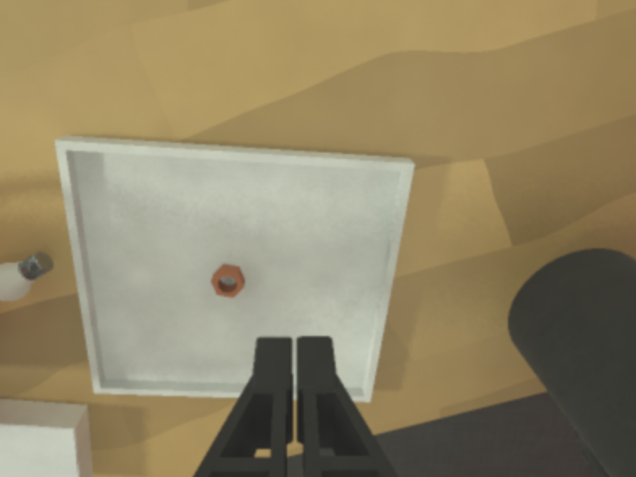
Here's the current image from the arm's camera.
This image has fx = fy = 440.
1. Can you confirm the nut at <224, 287> lies to the right of the end effector? Write 1 for yes and 0 for no.
0
2. In image space from the wrist cam, does the gripper go up or down toward the box at <5, 446>?
Down.
3. Verify: TCP axis passes within 0.02 m of the tray at <208, 219>. Write 1 for yes and 0 for no.
0
4. Identify whether the box at <5, 446> is left or right of the gripper in the image.
My answer: left.
5. Is the bulb at <17, 276> less than 0.5 m away from the gripper tips or not? Write 1 for yes and 0 for no.
1
6. Give the lateral move that would center the gripper on the point at <481, 456>.
Maybe 0.137 m to the right.
7. In the wrist camera, up or down from the end effector centerline, how far is the point at <481, 456>?
Shift 0.209 m down to line up.
